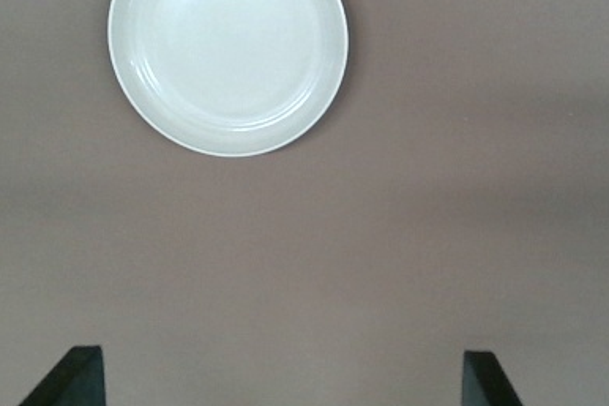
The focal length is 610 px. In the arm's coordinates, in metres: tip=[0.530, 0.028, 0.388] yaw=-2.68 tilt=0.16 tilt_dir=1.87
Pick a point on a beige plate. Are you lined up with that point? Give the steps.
Beige plate: pixel (229, 35)
Going straight down, the gripper lands at: (322, 93)
Offset right in the picture ≈ -0.079 m
Offset up in the picture ≈ 0.048 m
Picture right, in the arm's axes = (cos(yaw), sin(yaw)) = (cos(-2.68), sin(-2.68)) = (-0.895, -0.445)
Picture up, in the arm's axes = (-sin(yaw), cos(yaw)) = (0.445, -0.895)
Move = offset right × picture right + offset up × picture up = -0.079 × (-0.895, -0.445) + 0.048 × (0.445, -0.895) = (0.092, -0.008) m
New position = tip + move = (0.530, 0.028) + (0.092, -0.008) = (0.622, 0.020) m
Length of the move = √(0.092² + (-0.008)²) = 0.092 m
Lined up (within 0.02 m)? 0.092 ≥ 0.02, so no
